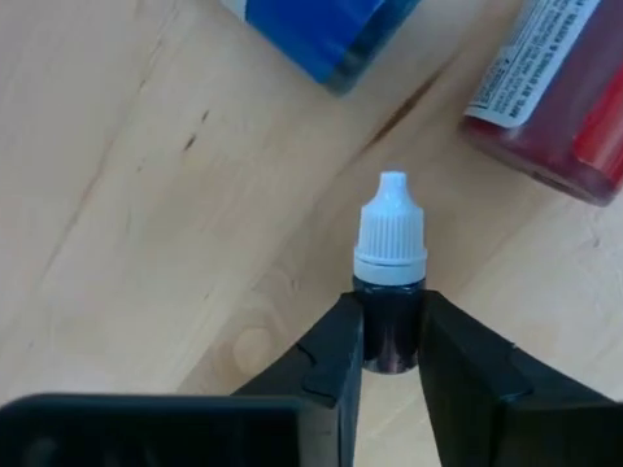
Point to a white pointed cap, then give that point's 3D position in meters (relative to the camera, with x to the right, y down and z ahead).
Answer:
(386, 240), at (0.017, 0.002, 0.093)

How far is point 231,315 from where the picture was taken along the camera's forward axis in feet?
0.391

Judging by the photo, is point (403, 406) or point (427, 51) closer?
point (427, 51)

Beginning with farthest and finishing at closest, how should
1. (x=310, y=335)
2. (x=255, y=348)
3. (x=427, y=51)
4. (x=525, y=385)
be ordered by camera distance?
(x=255, y=348) → (x=427, y=51) → (x=310, y=335) → (x=525, y=385)

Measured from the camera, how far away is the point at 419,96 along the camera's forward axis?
104 mm

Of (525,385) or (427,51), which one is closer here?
(525,385)

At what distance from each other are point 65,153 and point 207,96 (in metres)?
0.039

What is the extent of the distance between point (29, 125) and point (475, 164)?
11.3 cm

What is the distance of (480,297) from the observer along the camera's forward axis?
4.59 inches

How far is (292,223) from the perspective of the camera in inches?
4.42

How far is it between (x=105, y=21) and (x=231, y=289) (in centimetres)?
7.2

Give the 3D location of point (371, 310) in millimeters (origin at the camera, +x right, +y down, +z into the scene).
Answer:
(14, 18, 96)

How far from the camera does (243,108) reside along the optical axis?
0.105m

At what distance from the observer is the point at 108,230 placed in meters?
0.114

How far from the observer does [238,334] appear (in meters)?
0.120

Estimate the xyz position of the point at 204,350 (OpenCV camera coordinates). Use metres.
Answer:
(-0.030, 0.034, 0.122)

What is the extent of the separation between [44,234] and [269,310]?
6.2 cm

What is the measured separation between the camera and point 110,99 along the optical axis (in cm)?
10.5
